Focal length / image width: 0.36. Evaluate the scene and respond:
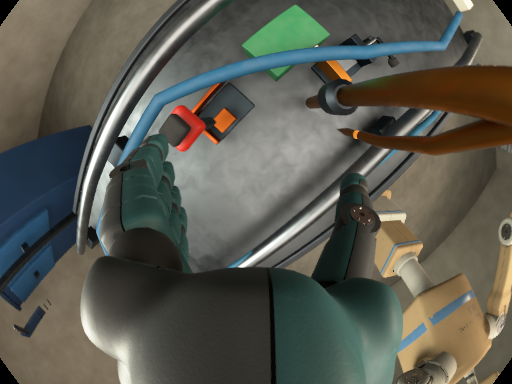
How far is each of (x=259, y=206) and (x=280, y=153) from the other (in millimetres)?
199

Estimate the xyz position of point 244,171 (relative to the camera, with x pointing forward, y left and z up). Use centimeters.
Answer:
(59.2, 3.7, 6.6)

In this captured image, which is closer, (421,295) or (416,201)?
(421,295)

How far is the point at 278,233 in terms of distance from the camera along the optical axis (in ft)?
1.817

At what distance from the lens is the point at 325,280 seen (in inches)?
3.02

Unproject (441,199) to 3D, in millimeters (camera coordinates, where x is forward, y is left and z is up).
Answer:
(1417, -2256, -91)

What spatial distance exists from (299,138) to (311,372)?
1.878 ft

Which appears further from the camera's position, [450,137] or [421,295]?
[421,295]

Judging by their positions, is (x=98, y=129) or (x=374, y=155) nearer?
(x=374, y=155)

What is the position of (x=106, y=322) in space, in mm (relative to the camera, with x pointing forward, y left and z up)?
(23, 32, -28)

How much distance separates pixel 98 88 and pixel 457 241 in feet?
15.889

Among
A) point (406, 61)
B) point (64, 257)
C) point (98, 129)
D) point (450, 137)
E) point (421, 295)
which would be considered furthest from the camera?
point (64, 257)

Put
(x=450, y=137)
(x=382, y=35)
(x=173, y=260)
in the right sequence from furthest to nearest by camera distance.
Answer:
(x=382, y=35), (x=450, y=137), (x=173, y=260)

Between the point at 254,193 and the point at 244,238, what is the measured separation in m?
0.199

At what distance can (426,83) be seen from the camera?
7.6 cm

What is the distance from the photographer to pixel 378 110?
0.480m

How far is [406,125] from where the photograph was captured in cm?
37.9

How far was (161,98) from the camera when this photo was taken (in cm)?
30.7

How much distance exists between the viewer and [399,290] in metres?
1.881

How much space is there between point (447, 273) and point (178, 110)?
324.4cm

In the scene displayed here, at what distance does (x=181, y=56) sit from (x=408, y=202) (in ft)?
7.088

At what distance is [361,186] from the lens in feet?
0.474

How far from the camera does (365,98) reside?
0.177 meters
